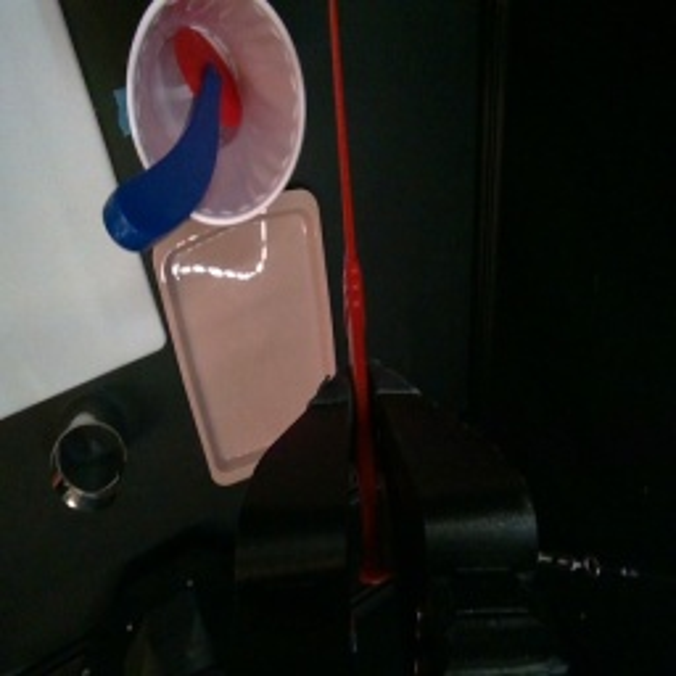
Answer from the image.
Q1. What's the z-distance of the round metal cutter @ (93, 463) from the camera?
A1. Roughly 38.0 cm

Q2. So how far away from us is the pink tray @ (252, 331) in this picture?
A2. Roughly 43.1 cm

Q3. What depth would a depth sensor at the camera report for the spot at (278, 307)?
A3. Roughly 43.5 cm

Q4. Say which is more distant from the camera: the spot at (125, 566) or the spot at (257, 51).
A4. The spot at (125, 566)

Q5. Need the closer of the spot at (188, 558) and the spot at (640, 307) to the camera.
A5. The spot at (640, 307)

